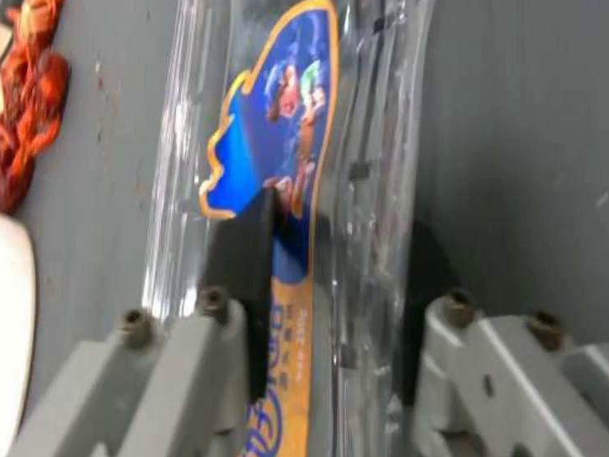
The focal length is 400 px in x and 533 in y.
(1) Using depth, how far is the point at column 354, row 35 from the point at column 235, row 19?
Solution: Roughly 6.6 cm in a straight line.
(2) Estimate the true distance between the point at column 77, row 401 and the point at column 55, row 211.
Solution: roughly 29.3 cm
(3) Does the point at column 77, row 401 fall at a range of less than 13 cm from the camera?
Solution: yep
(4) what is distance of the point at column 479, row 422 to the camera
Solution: It's roughly 7.8 cm from the lens.
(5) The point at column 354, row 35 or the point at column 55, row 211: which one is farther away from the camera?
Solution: That's the point at column 55, row 211.
